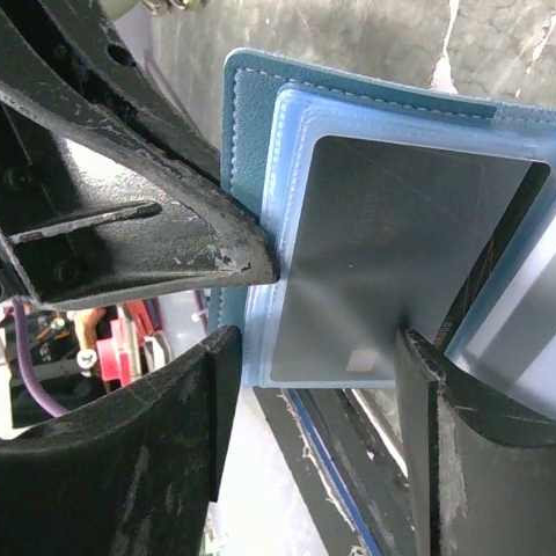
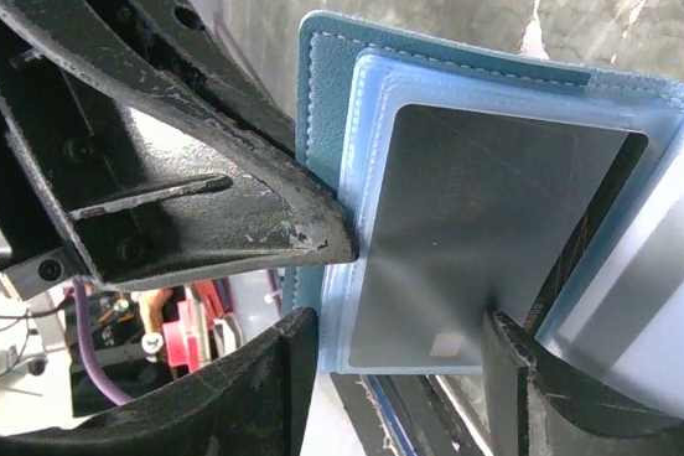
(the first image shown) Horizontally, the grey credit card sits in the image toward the right.
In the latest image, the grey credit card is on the right.
